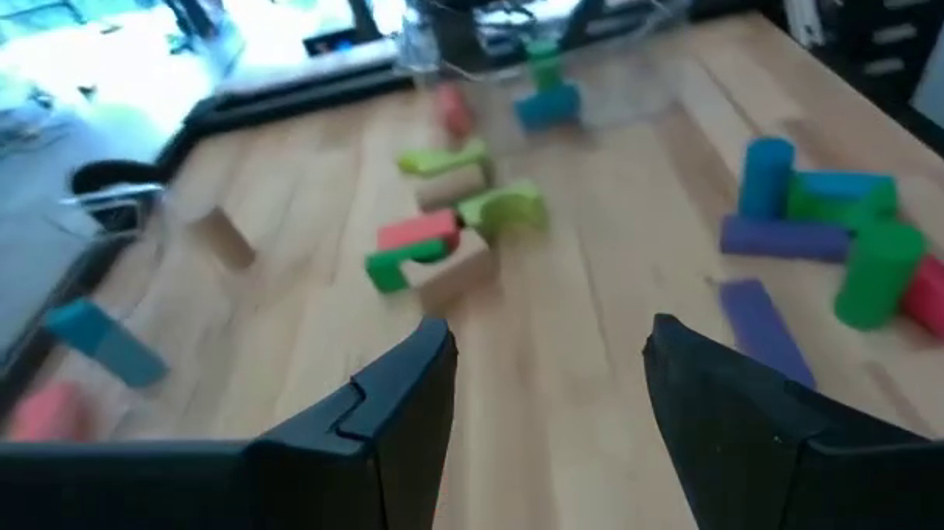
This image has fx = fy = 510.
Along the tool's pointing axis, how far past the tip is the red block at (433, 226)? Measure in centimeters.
about 27.2 centimeters
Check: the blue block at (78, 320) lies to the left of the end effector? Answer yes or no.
yes
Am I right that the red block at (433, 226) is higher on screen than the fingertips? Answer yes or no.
yes
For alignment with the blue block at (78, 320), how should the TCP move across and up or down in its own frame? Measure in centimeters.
28.5 centimeters to the left; 9.5 centimeters down
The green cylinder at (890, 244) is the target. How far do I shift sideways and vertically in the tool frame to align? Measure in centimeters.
18.5 centimeters to the right; 2.6 centimeters down
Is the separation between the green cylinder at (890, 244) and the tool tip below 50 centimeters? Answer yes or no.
yes
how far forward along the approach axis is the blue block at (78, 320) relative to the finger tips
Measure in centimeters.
about 19.0 centimeters
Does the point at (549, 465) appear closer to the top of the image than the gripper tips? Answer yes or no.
no
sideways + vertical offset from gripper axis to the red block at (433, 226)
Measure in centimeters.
6.4 centimeters to the left; 5.5 centimeters down
